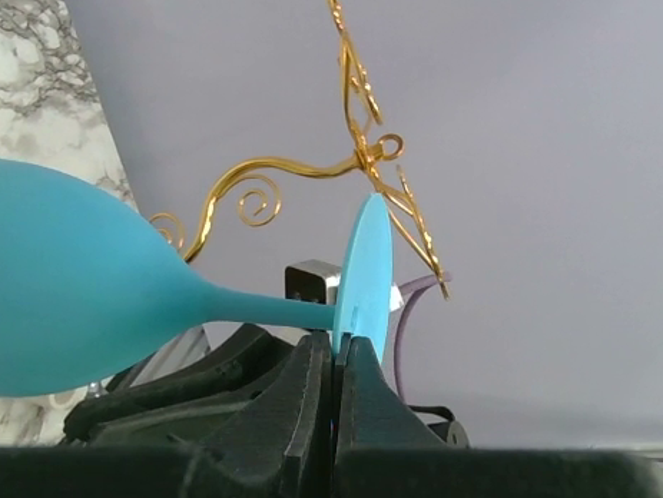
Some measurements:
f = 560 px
### Camera-wise, the surface at [444, 158] or the surface at [451, 368], which is closer? Reply in plain English.
The surface at [444, 158] is closer to the camera.

### Where along the depth axis is the surface at [510, 67], counting from the camera? Reply in plain English.
Approximately 58.3 cm.

### Looking at this photo, is the surface at [141, 50] or the surface at [564, 33] farther from where the picture was taken? Reply in plain English.
The surface at [141, 50] lies farther out.

### what's the real distance the surface at [141, 50] to the surface at [510, 67]
Reply in plain English.
Best guess: 41.0 cm.

### I'd like the distance from the camera to the surface at [294, 115]. Reply in plain English.
About 65.4 cm from the camera.

